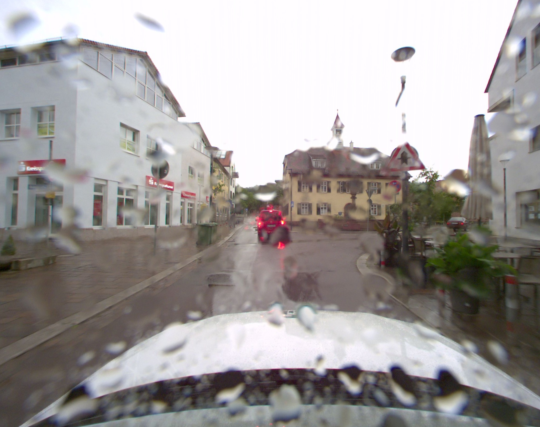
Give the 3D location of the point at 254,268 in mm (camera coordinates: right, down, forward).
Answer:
(-419, 1547, 7298)

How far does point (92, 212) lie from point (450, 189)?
15718 mm

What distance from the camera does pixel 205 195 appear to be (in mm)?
31335

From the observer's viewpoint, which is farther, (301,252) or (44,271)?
(301,252)

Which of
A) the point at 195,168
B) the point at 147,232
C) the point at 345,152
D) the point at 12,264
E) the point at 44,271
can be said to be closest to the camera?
the point at 345,152

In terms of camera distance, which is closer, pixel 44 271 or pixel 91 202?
pixel 44 271

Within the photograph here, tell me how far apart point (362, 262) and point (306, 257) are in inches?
84.3

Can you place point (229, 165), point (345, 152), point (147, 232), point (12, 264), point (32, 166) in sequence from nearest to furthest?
point (345, 152), point (12, 264), point (32, 166), point (147, 232), point (229, 165)

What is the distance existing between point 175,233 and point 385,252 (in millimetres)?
16306

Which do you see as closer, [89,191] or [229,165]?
[89,191]

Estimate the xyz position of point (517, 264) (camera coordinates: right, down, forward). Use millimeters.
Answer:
(3910, 790, 3700)

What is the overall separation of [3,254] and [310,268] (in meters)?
8.45

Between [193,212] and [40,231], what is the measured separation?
1487 cm

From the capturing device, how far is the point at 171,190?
20.1 metres

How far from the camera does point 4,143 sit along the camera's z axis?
14.4m

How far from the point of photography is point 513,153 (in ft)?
51.1

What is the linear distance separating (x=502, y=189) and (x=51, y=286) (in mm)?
23877

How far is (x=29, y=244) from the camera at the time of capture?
13979 millimetres

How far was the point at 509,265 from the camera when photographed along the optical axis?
3.87 metres

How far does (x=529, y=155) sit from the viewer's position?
558 inches

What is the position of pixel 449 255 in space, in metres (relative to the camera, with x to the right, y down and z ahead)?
(2.80, 0.64, 3.74)

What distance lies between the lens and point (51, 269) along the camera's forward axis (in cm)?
770

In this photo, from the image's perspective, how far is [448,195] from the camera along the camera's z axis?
494 cm
